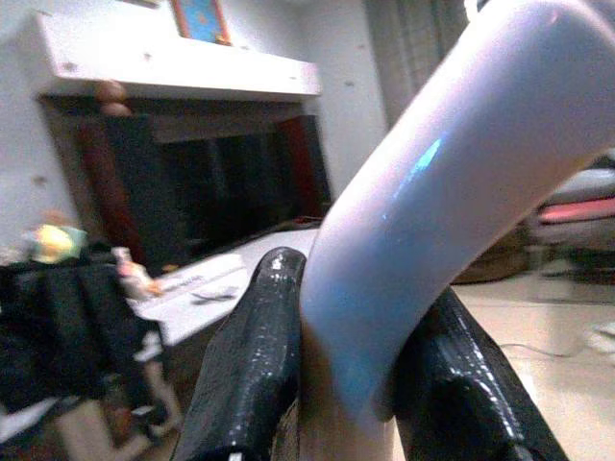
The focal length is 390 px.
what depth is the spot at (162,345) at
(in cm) 84.1 cm
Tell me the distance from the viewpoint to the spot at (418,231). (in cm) 5.9 cm
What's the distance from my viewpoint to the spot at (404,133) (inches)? 2.5 in
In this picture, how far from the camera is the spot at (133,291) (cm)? 84.1 cm
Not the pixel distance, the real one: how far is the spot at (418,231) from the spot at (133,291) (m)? 0.889 m
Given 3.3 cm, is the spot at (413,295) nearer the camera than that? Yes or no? no
